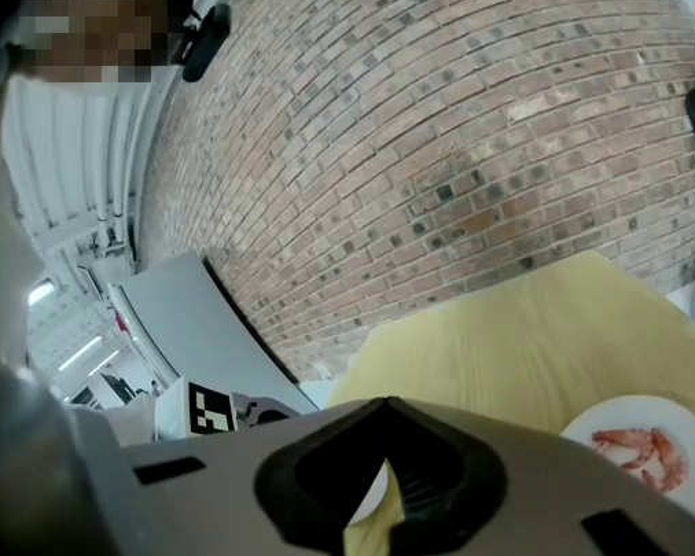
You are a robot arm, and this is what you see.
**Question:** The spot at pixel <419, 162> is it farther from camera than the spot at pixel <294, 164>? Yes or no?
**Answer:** no

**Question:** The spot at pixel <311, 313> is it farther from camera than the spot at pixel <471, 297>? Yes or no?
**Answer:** yes

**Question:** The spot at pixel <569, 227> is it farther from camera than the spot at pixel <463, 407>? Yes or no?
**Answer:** yes

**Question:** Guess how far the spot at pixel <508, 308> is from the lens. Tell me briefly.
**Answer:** About 12.1 inches.

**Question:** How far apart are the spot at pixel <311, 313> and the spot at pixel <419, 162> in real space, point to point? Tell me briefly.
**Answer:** 31.8 inches or so.

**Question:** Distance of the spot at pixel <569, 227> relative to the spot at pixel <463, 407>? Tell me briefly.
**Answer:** About 23.9 inches, straight-line.

